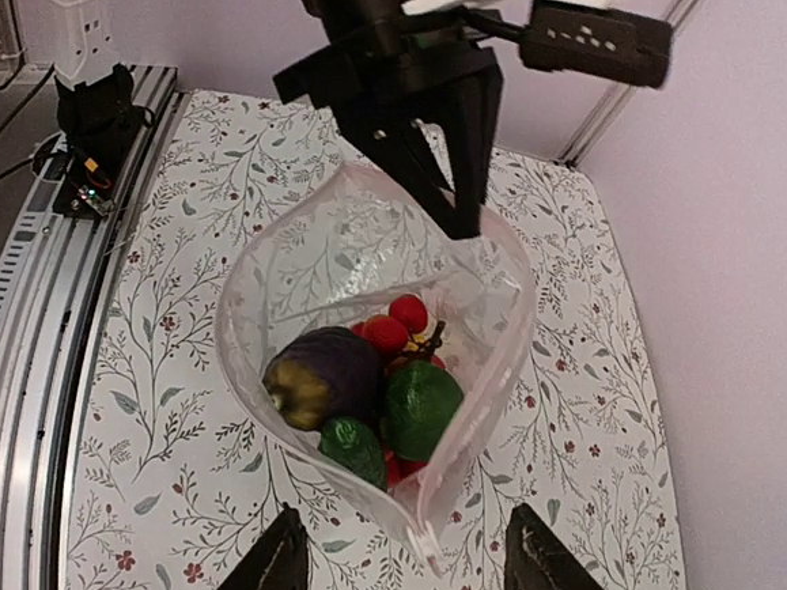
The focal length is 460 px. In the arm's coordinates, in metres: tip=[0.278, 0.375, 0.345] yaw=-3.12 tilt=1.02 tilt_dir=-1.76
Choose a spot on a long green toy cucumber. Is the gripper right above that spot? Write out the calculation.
Long green toy cucumber: at (354, 446)
Going straight down, the gripper lands at: (286, 537)
Offset right in the picture: about 0.019 m
Offset up in the picture: about 0.049 m
Picture right, in the arm's axes = (cos(yaw), sin(yaw)) = (cos(-3.12), sin(-3.12)) = (-1.000, -0.022)
Picture up, in the arm's axes = (-sin(yaw), cos(yaw)) = (0.022, -1.000)
Move = offset right * picture right + offset up * picture up = 0.019 * (-1.000, -0.022) + 0.049 * (0.022, -1.000) = (-0.018, -0.049) m
New position = tip + move = (0.278, 0.375) + (-0.018, -0.049) = (0.260, 0.326) m
Distance to move = sqrt((-0.018)^2 + (-0.049)^2) = 0.052 m
Lined up (within 0.02 m)? 0.052 >= 0.02, so no
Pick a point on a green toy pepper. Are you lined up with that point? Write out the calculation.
Green toy pepper: at (422, 404)
Going straight down, the gripper lands at: (286, 537)
Offset right in the picture: about 0.077 m
Offset up in the picture: about 0.092 m
Picture right, in the arm's axes = (cos(yaw), sin(yaw)) = (cos(-3.12), sin(-3.12)) = (-1.000, -0.022)
Picture up, in the arm's axes = (-sin(yaw), cos(yaw)) = (0.022, -1.000)
Move = offset right * picture right + offset up * picture up = 0.077 * (-1.000, -0.022) + 0.092 * (0.022, -1.000) = (-0.075, -0.094) m
New position = tip + move = (0.278, 0.375) + (-0.075, -0.094) = (0.203, 0.281) m
Distance to move = sqrt((-0.075)^2 + (-0.094)^2) = 0.120 m
Lined up (within 0.02 m)? 0.120 >= 0.02, so no
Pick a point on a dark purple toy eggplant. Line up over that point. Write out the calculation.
Dark purple toy eggplant: at (313, 374)
Going straight down, the gripper lands at: (286, 537)
Offset right in the picture: about -0.005 m, ignoring height (the point only appears right of the landing spot because of the viewpoint)
Offset up in the picture: about 0.086 m
Picture right, in the arm's axes = (cos(yaw), sin(yaw)) = (cos(-3.12), sin(-3.12)) = (-1.000, -0.022)
Picture up, in the arm's axes = (-sin(yaw), cos(yaw)) = (0.022, -1.000)
Move = offset right * picture right + offset up * picture up = -0.005 * (-1.000, -0.022) + 0.086 * (0.022, -1.000) = (0.007, -0.086) m
New position = tip + move = (0.278, 0.375) + (0.007, -0.086) = (0.285, 0.289) m
Distance to move = sqrt(0.007^2 + (-0.086)^2) = 0.086 m
Lined up before the move (within 0.02 m)? 0.086 >= 0.02, so no
